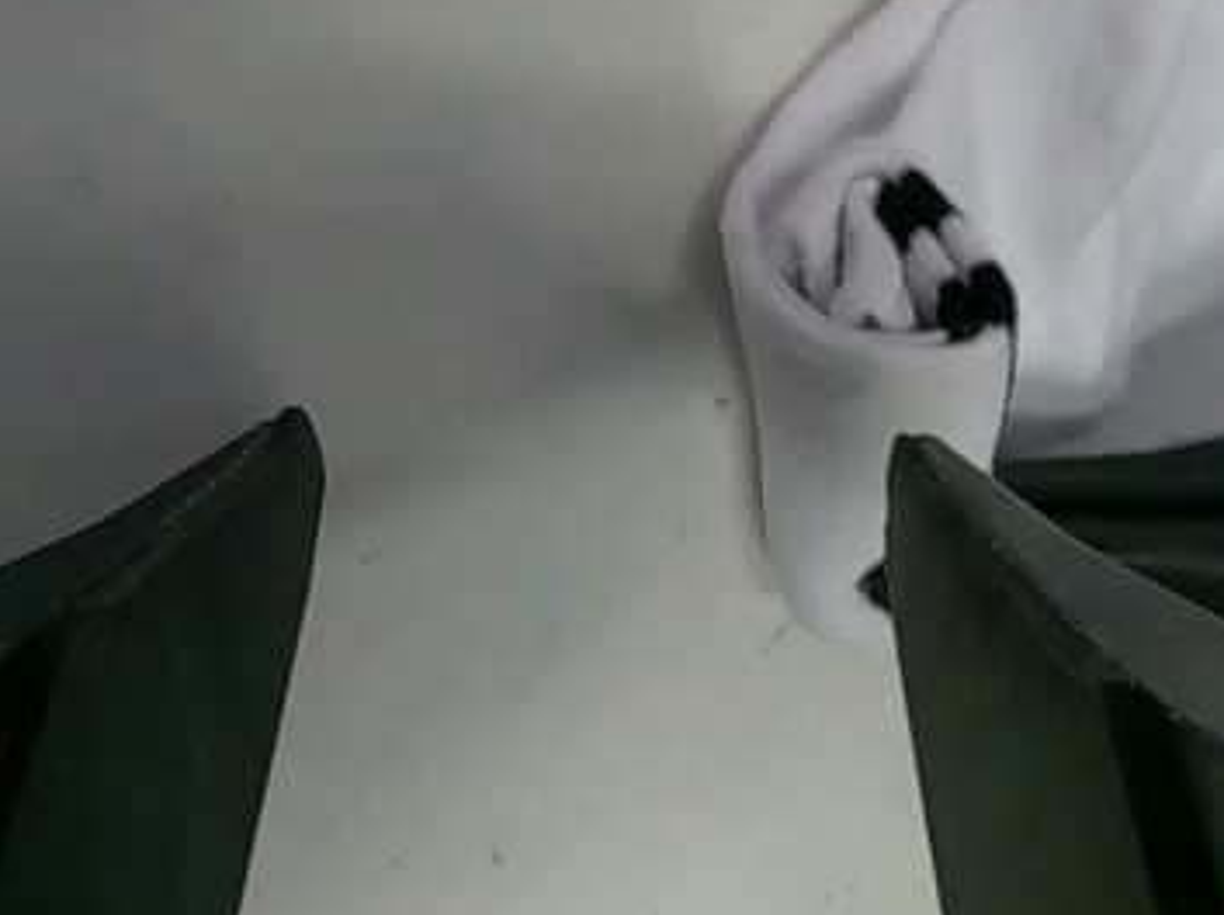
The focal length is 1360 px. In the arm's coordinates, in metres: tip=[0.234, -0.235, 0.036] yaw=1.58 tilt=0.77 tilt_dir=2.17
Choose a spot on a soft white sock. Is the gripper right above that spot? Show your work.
Soft white sock: pixel (1118, 116)
Spot straight below the gripper: (470, 357)
Offset right in the picture ≈ 0.120 m
Offset up in the picture ≈ 0.007 m
Picture right, in the arm's axes = (cos(yaw), sin(yaw)) = (cos(1.58), sin(1.58)) = (-0.009, 1.000)
Picture up, in the arm's axes = (-sin(yaw), cos(yaw)) = (-1.000, -0.009)
Move = offset right · picture right + offset up · picture up = 0.120 · (-0.009, 1.000) + 0.007 · (-1.000, -0.009) = (-0.008, 0.120) m
Goal = tip + move = (0.234, -0.235) + (-0.008, 0.120) = (0.226, -0.115) m
Distance to move = √((-0.008)² + 0.120²) = 0.120 m
Lined up (within 0.02 m)? 0.120 ≥ 0.02, so no
